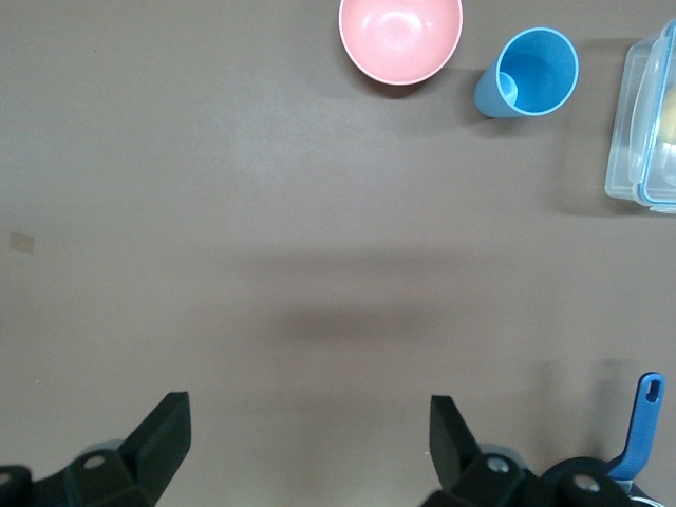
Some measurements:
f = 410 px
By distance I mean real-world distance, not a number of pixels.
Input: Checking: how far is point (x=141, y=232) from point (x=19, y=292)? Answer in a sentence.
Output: That's roughly 18.6 centimeters.
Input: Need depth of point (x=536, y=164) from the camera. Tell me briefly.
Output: Around 52.6 centimeters.
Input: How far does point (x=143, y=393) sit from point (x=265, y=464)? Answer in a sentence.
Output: I'd say 20.2 centimeters.
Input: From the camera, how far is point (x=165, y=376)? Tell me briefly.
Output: Close to 56.4 centimeters.
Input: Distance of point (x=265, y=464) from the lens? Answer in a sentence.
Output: The camera is 59.2 centimeters from point (x=265, y=464).
